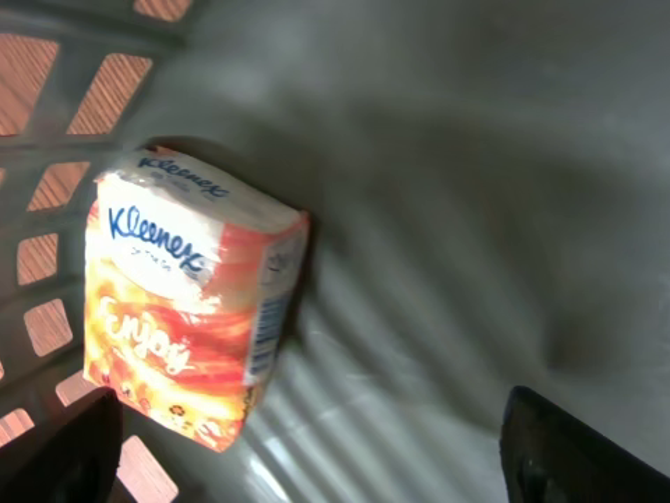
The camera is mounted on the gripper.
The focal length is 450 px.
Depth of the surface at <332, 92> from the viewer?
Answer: 0.11 m
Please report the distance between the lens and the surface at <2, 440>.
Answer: 0.13 m
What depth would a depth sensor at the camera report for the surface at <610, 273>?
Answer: 0.10 m
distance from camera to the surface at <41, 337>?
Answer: 0.14 m
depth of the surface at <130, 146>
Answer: 0.12 m
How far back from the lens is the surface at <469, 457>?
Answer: 0.13 m
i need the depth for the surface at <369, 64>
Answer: 0.10 m
